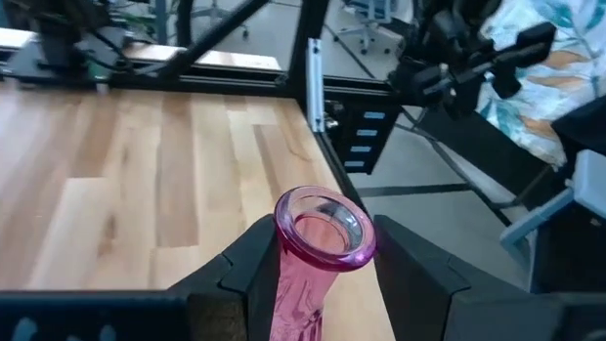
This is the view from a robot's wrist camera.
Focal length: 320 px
(1) Which one is more in the foreground, the surface at <279, 301> or the surface at <466, 139>?
Solution: the surface at <279, 301>
(2) How much is the distance from the surface at <279, 301> to the surface at <497, 206>?
Solution: 225 cm
(3) Looking at this photo, what's the depth of the surface at <3, 147>?
Solution: 36 cm
(4) Which is closer: the surface at <497, 206>, the surface at <422, 316>?
Solution: the surface at <422, 316>
(5) Compare the depth of the surface at <262, 278> and the surface at <575, 153>; which is closer to the camera?
Solution: the surface at <262, 278>
(6) In the actual world, the surface at <466, 139> is how far from the surface at <262, 278>?
Solution: 252 cm
(7) How distant is the surface at <3, 147> from the surface at <575, 153>?
Solution: 132 cm
